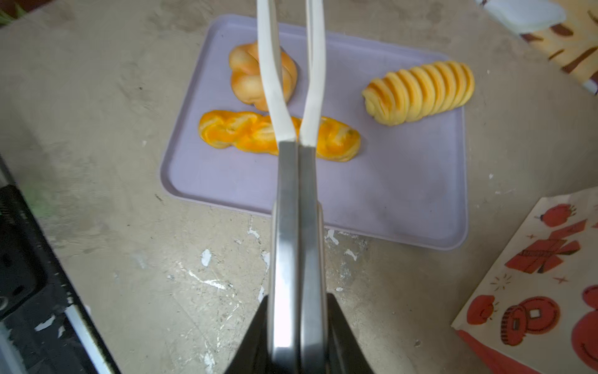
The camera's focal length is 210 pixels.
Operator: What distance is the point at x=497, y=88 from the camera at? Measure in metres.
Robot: roughly 0.322 metres
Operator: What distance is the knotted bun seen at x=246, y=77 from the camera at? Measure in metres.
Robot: roughly 0.264 metres
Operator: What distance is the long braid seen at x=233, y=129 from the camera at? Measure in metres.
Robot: roughly 0.251 metres
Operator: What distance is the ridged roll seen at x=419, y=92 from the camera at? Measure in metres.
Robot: roughly 0.263 metres
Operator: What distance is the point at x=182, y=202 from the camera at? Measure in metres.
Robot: roughly 0.260 metres
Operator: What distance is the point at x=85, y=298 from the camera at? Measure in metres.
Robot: roughly 0.230 metres
